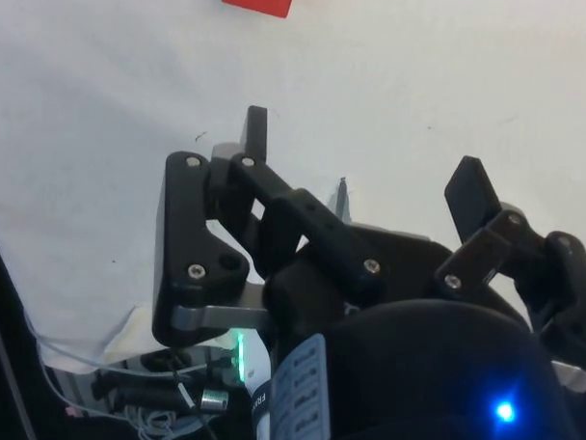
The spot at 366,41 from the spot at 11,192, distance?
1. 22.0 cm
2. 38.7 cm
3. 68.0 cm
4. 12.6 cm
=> 2.
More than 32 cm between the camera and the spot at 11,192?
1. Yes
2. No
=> 1.
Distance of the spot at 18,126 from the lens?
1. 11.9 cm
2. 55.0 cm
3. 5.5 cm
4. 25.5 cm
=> 2.
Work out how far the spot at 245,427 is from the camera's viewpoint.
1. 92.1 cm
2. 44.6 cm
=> 1.
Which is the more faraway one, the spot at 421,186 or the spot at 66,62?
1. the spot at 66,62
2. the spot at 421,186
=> 2.
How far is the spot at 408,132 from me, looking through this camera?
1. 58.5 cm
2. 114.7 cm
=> 1.
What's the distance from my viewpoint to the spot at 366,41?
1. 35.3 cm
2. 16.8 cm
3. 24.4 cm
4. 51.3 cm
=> 4.
